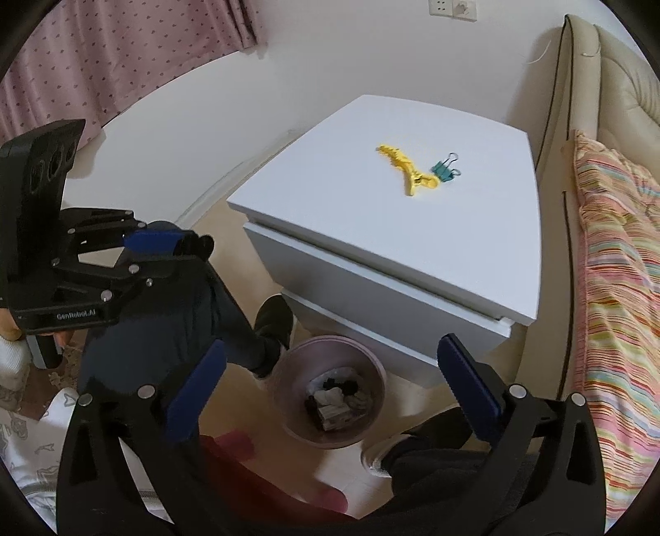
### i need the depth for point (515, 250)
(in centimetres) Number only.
19.0

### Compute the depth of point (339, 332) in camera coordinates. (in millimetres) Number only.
483

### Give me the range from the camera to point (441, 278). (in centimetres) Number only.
18.9

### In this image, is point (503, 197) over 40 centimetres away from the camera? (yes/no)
no

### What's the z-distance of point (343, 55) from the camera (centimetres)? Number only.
81.6

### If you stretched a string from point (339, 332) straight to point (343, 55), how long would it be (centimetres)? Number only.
109.6

